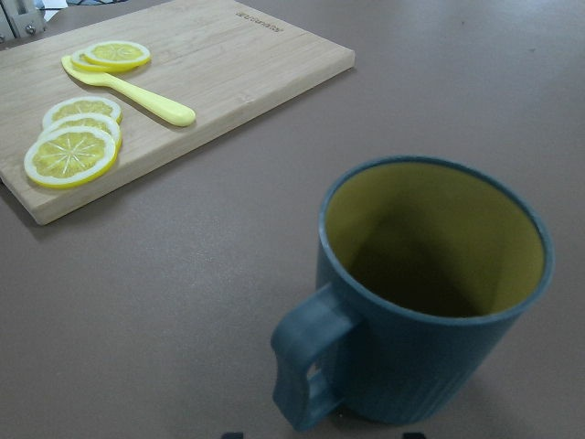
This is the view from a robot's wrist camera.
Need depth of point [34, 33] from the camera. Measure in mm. The depth is 461 mm.
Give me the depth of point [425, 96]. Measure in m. Depth: 0.407 m.
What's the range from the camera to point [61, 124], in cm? It's roughly 31.1 cm from the lens.
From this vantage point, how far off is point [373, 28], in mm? Depth: 515 mm.
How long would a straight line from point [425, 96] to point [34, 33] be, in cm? Approximately 42.2 cm.
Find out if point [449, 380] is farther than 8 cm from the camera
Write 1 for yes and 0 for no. 1
